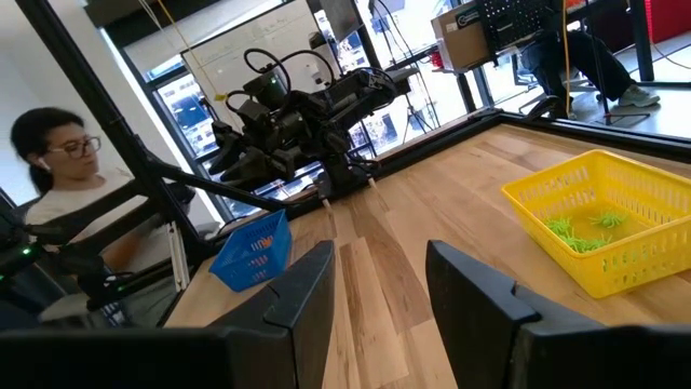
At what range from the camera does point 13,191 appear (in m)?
2.060

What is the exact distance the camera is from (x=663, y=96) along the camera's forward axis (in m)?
2.540

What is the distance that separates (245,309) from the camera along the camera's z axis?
0.064 m

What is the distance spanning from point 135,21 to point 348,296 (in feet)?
12.161

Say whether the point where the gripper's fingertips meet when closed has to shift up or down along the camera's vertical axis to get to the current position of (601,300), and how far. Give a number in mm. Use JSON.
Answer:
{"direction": "down", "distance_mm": 66}

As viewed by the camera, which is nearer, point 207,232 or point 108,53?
point 207,232

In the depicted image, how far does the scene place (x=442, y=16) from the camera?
7.432ft

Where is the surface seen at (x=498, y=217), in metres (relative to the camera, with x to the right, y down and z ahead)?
(0.183, 0.028, 0.443)

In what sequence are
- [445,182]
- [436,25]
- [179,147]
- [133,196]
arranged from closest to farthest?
1. [445,182]
2. [133,196]
3. [436,25]
4. [179,147]

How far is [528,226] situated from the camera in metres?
0.363

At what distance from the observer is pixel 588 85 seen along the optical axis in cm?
290.8

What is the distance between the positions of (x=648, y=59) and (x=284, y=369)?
12.457 feet

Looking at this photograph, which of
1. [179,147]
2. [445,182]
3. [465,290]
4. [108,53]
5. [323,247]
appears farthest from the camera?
[179,147]

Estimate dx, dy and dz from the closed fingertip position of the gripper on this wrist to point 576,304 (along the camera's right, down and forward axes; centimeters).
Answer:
(17.2, 7.1, 17.6)

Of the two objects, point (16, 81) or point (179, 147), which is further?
point (179, 147)

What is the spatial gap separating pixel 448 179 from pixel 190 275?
1.817 feet

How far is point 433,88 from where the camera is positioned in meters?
3.327

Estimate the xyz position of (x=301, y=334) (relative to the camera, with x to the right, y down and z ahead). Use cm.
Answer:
(-0.9, 2.5, 6.3)

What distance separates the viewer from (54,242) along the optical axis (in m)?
0.745

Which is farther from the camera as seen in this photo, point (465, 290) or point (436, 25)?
point (436, 25)

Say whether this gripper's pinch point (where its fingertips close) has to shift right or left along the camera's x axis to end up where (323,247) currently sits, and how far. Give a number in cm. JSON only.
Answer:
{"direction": "left", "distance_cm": 1.9}

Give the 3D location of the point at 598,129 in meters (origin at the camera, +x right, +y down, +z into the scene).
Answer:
(0.363, -0.098, 0.514)

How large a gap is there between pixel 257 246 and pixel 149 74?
3.329 m

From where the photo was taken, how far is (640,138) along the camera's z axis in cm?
43.7

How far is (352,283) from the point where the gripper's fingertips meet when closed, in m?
0.355

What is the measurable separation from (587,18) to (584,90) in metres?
0.601

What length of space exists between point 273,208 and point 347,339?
44.6cm
